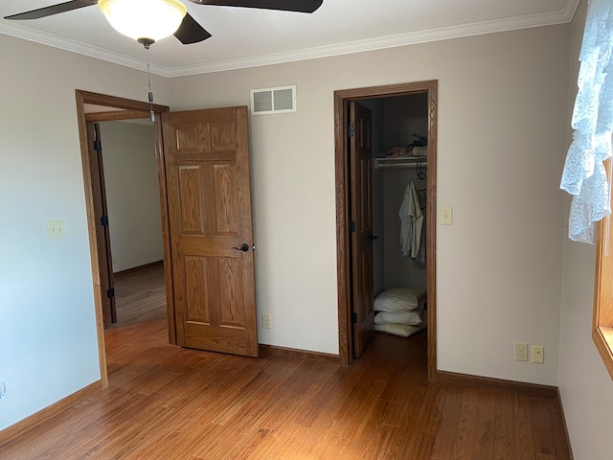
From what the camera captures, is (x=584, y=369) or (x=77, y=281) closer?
(x=584, y=369)

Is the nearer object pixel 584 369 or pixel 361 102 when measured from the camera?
pixel 584 369

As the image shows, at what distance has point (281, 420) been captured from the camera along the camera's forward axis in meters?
2.73

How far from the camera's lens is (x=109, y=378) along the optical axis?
11.0 feet

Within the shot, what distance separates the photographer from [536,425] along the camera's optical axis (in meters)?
2.57

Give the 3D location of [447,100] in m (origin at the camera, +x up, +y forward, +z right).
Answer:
(0.85, 2.89, 0.93)

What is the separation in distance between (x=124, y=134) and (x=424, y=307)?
5150mm

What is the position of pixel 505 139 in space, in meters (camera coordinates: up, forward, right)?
(0.57, 2.78, 1.25)

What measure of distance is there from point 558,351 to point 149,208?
6.26 metres

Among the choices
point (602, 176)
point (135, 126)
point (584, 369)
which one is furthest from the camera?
point (135, 126)

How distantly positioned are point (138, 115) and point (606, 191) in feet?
11.2

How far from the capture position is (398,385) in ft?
10.2

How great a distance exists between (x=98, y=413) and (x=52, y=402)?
0.97ft

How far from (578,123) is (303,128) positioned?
223 cm

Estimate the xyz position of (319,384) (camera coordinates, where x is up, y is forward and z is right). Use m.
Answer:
(-1.11, 3.18, 0.09)

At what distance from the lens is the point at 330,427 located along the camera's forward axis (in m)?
2.63

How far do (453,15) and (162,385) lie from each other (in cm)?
313

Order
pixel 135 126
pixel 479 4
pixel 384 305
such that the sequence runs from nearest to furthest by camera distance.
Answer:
pixel 479 4, pixel 384 305, pixel 135 126

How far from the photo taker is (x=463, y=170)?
2.90m

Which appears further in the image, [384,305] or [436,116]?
[384,305]

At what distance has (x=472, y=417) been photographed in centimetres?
268

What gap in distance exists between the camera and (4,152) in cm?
252

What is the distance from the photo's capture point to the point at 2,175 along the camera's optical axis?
2512 mm
